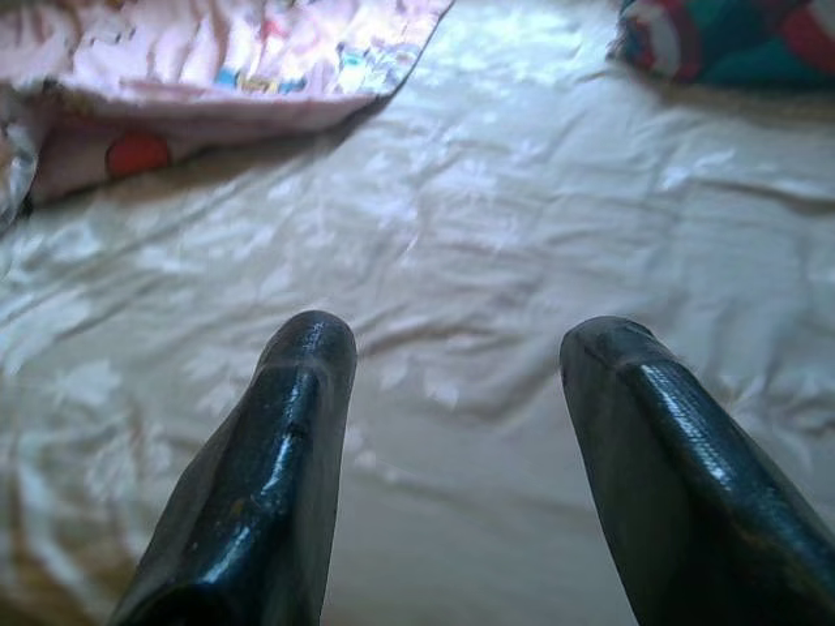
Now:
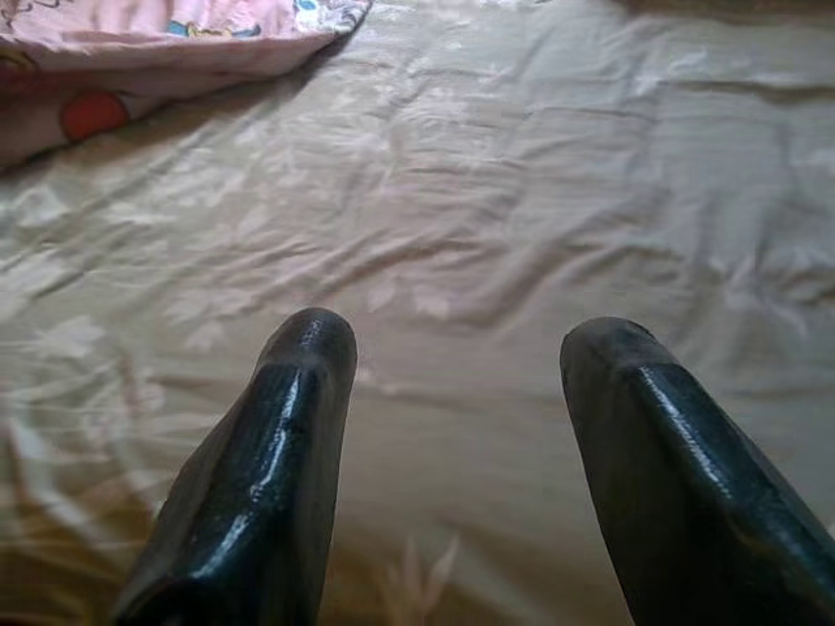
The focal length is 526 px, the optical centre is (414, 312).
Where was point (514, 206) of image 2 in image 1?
[533, 294]
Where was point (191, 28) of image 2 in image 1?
[240, 76]
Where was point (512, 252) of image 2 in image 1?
[525, 343]
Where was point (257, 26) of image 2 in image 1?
[303, 79]
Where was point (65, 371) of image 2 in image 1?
[79, 418]
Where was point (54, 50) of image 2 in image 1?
[109, 99]
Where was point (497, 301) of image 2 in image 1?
[506, 394]
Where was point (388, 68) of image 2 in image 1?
[423, 135]
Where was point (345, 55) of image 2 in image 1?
[383, 117]
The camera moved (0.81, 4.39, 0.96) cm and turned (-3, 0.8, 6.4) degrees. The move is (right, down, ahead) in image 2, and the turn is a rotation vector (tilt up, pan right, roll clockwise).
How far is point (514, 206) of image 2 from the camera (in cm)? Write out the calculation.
In image 1: (533, 294)
Lens distortion: small
Corrected for the turn = (533, 294) rotated by (3, -0.8, -6.4) degrees = (521, 254)
Parallax in y = 254 − 206 = 48 px
Pixels from centre = 254 − 312 = -58 px
Depth = (focal length × move down − pixels from centre × move ahead) ÷ parallax = (526 × 4.39 − (-58) × 0.96) ÷ 48 = (2309.14 − (-55.68)) ÷ 48 = 2364.82 ÷ 48 = 49.3 cm
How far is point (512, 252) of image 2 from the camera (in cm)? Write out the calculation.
In image 1: (525, 343)
Lens distortion: small
Corrected for the turn = (525, 343) rotated by (3, -0.8, -6.4) degrees = (518, 303)
Parallax in y = 303 − 252 = 51 px
Pixels from centre = 303 − 312 = -9 px
Depth = (focal length × move down − pixels from centre × move ahead) ÷ parallax = (526 × 4.39 − (-9) × 0.96) ÷ 51 = (2309.14 − (-8.64)) ÷ 51 = 2317.78 ÷ 51 = 45.4 cm
